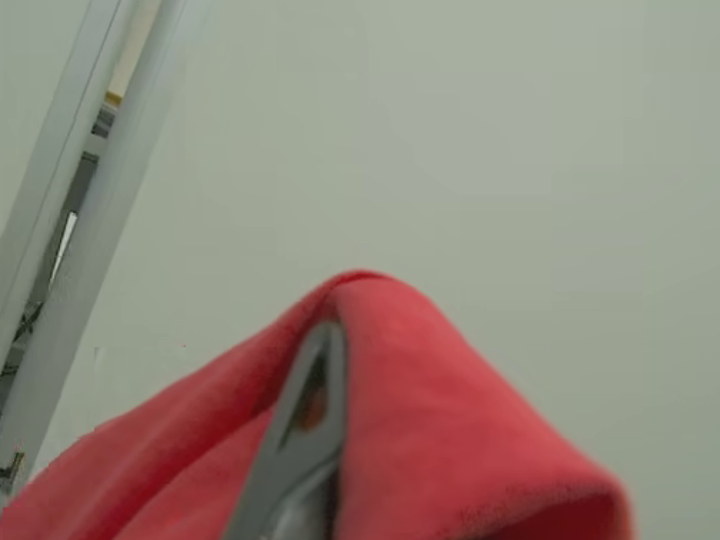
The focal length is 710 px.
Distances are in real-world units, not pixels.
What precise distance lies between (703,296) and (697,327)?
0.04 metres

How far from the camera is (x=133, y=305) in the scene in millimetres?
554

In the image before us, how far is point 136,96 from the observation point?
0.54 m

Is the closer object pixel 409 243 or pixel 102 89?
pixel 102 89

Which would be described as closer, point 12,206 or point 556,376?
point 12,206

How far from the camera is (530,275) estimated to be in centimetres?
73.9

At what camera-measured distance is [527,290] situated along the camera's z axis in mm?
741

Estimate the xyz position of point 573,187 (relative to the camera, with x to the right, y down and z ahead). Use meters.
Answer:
(0.226, -0.087, 0.748)

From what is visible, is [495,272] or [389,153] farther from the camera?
[495,272]

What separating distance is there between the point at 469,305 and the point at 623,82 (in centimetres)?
29.6

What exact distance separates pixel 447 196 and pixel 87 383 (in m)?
0.36

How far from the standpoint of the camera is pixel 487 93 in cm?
67.6

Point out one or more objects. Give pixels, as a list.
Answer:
- red garment (456,486)

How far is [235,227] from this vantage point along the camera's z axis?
22.98 inches

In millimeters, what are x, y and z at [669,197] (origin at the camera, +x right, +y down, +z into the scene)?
(361, -84, 821)

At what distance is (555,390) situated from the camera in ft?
2.57

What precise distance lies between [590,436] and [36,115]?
2.206 ft

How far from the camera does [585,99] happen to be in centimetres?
73.5
